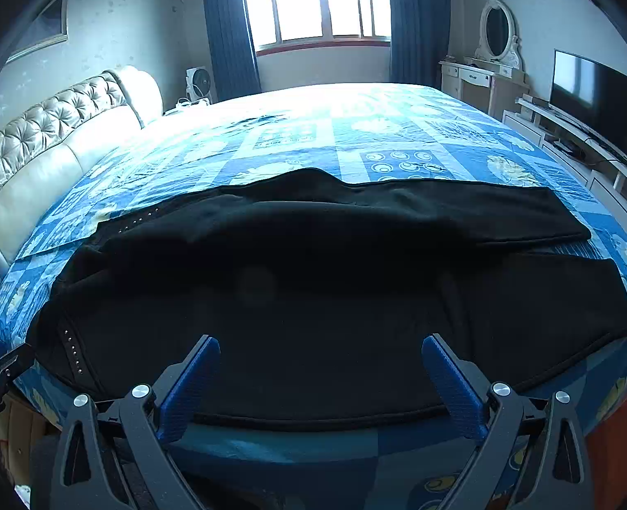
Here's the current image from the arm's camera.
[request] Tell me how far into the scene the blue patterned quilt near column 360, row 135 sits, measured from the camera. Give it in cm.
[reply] 51.3 centimetres
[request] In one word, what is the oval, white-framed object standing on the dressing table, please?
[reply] Mirror
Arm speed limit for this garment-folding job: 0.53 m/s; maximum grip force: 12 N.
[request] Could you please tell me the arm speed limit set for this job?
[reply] The arm speed limit is 0.53 m/s.
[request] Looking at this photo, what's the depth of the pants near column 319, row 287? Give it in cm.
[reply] 21.8 centimetres
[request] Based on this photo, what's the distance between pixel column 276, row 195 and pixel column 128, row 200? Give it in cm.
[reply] 40.3 centimetres
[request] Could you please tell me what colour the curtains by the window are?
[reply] Dark blue
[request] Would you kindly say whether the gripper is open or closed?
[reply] It is open
